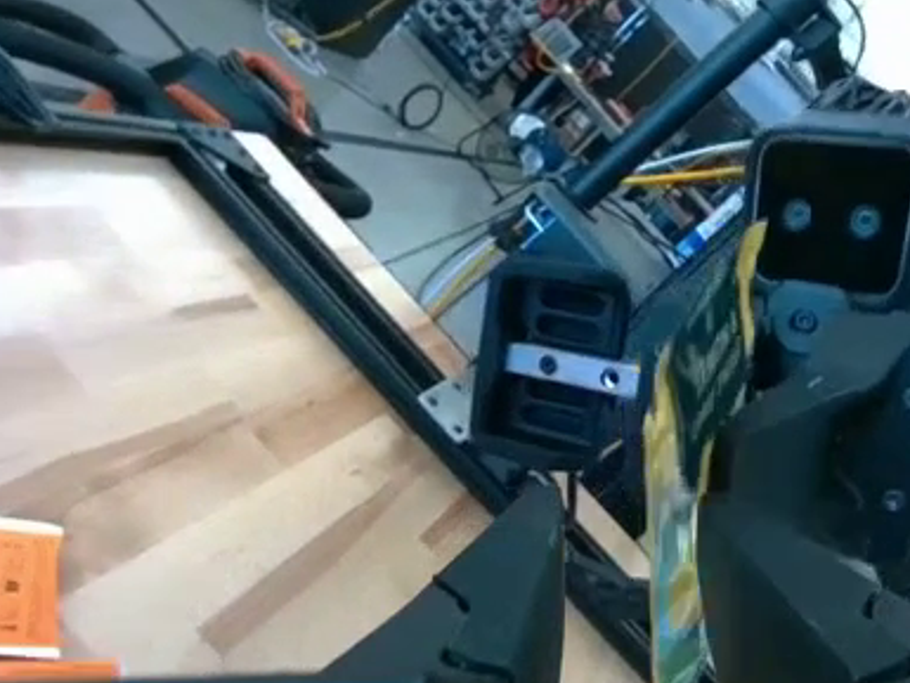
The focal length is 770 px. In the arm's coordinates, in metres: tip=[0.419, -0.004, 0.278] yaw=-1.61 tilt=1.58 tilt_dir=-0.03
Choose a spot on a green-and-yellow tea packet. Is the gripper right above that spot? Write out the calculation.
Green-and-yellow tea packet: at (689, 469)
Going straight down, the gripper lands at: (642, 523)
Gap right in the picture ≈ 0.002 m
Gap up in the picture ≈ 0.009 m
Picture right, in the arm's axes = (cos(yaw), sin(yaw)) = (cos(-1.61), sin(-1.61)) = (-0.039, -0.999)
Picture up, in the arm's axes = (-sin(yaw), cos(yaw)) = (0.999, -0.039)
Move = gap right × picture right + gap up × picture up = 0.002 × (-0.039, -0.999) + 0.009 × (0.999, -0.039) = (0.009, -0.002) m
New position = tip + move = (0.419, -0.004) + (0.009, -0.002) = (0.428, -0.006) m
Length of the move = √(0.009² + (-0.002)²) = 0.009 m
Lined up (within 0.02 m)? 0.009 < 0.02, so yes
